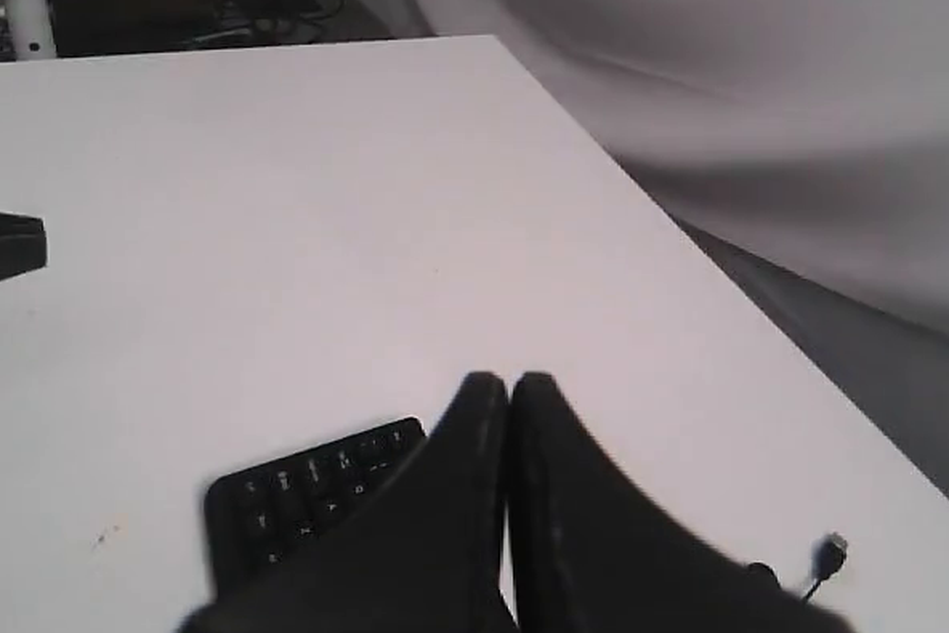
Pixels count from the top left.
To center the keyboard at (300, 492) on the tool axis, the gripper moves 122 millimetres to the left and 242 millimetres down.
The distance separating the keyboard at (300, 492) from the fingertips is 414 millimetres.
